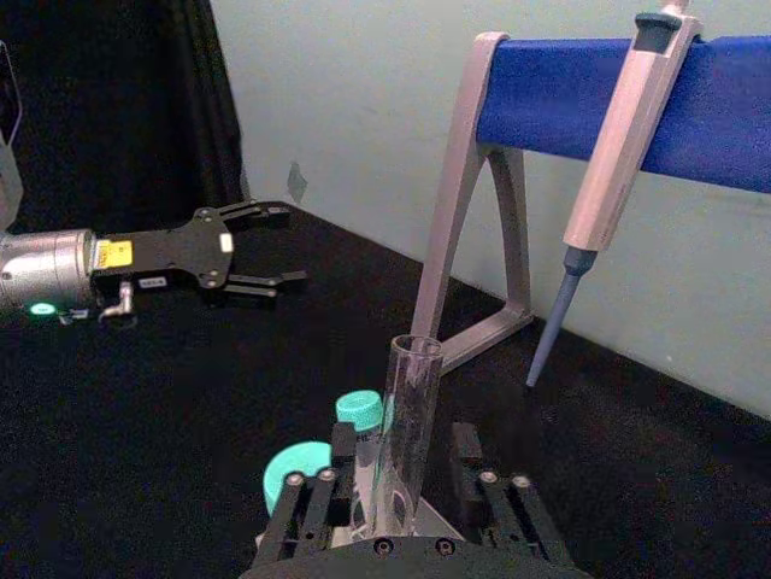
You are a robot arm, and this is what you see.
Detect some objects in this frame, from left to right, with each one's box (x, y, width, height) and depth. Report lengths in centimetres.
black curtain: [0, 0, 243, 233]; 85.0 cm
teal round lid: [263, 441, 68, 74]; 19.4 cm
teal round lid: [336, 390, 47, 42]; 21.6 cm
plastic tube with teal cap: [336, 391, 47, 149]; 21.6 cm
pipette: [526, 0, 175, 387]; 22.5 cm

